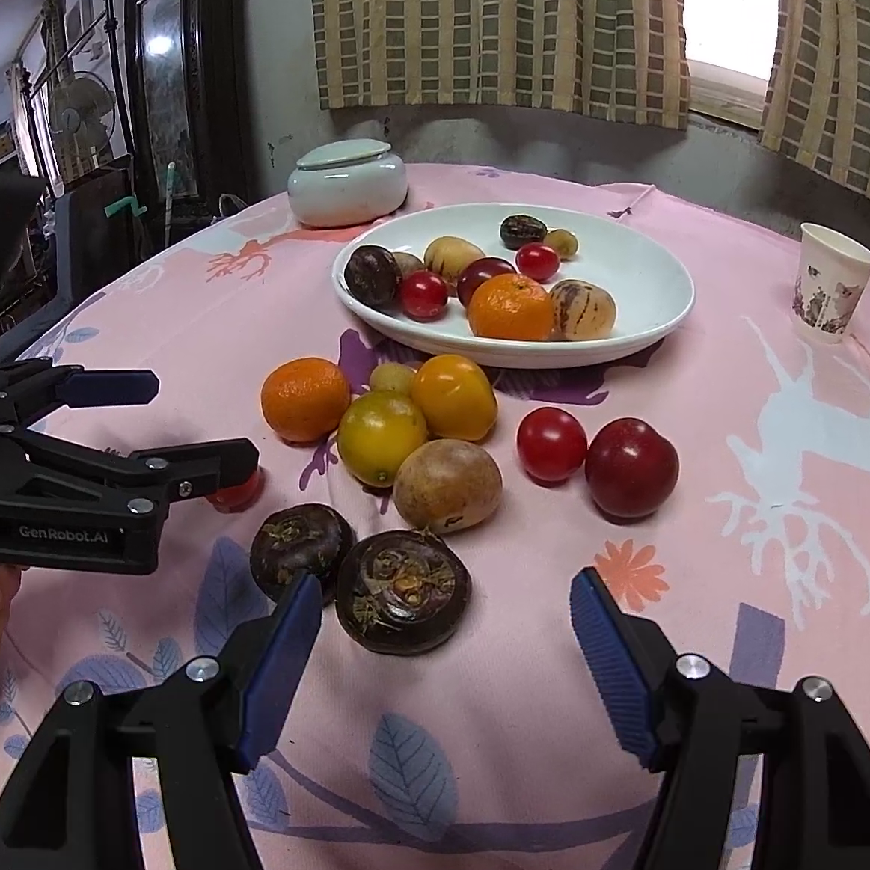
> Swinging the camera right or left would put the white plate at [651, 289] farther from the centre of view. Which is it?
left
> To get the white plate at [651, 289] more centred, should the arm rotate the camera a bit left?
no
